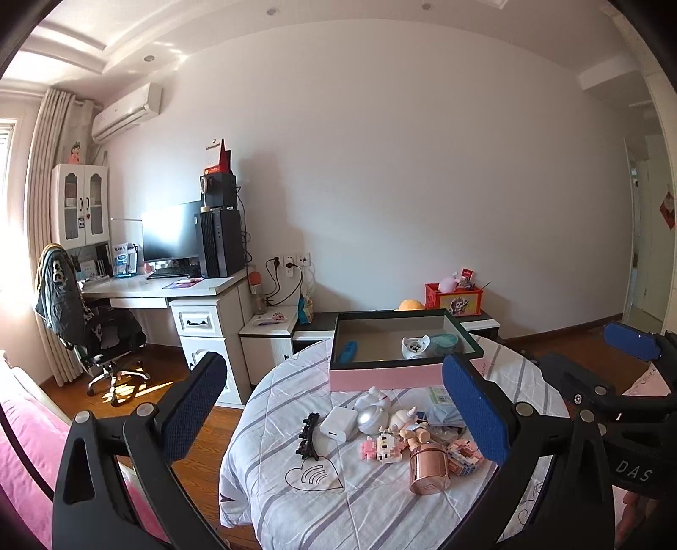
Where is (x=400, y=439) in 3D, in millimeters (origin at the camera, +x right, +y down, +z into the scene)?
(89, 211, 288)

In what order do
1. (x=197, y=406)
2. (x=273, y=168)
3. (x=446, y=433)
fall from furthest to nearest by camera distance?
(x=273, y=168)
(x=446, y=433)
(x=197, y=406)

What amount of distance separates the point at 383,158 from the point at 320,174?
40.8 cm

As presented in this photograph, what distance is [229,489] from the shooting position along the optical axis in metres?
0.264

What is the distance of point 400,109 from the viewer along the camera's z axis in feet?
4.570

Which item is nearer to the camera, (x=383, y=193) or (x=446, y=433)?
(x=446, y=433)

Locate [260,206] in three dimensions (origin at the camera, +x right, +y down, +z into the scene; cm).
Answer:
(-45.3, -45.6, 156.3)

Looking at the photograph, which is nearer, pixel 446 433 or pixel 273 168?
pixel 446 433

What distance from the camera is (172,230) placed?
57.39 inches

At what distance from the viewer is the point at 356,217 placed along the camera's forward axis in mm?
1552

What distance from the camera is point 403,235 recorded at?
1558 millimetres

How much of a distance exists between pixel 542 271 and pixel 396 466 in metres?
2.035

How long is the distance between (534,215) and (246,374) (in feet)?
7.320

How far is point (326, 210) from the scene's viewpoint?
1553 mm

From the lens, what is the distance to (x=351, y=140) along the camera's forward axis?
1.457 meters

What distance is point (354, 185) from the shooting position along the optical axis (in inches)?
59.58

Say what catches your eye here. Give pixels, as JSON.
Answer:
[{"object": "pink box", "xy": [402, 360]}, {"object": "striped quilt", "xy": [381, 508]}]

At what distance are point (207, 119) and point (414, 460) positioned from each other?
2.064m
